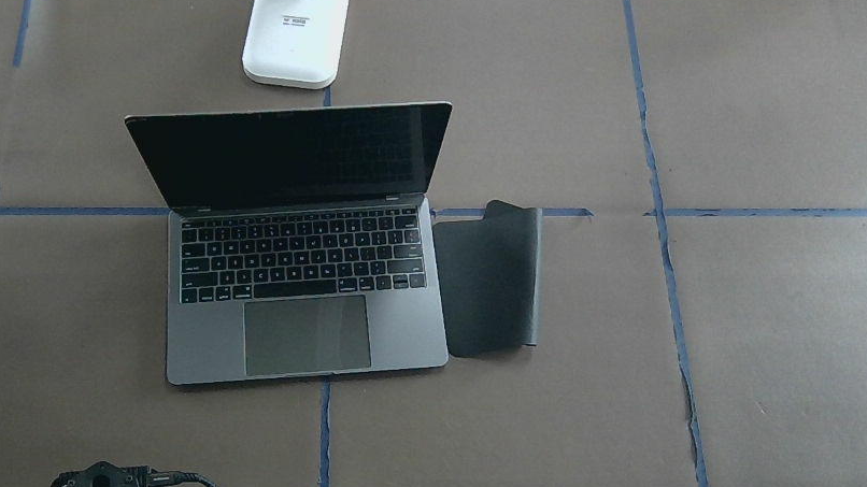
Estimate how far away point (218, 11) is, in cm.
100.4
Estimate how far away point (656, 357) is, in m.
0.83
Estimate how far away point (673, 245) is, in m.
0.89
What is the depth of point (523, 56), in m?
0.98
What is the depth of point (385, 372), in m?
0.83
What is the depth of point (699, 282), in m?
0.87
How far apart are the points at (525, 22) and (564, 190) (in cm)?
25.5
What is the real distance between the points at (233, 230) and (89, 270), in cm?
17.1
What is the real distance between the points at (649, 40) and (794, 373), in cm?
46.0
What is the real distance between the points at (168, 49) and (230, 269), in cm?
33.0
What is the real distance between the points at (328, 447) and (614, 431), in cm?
30.7
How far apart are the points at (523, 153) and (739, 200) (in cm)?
26.3
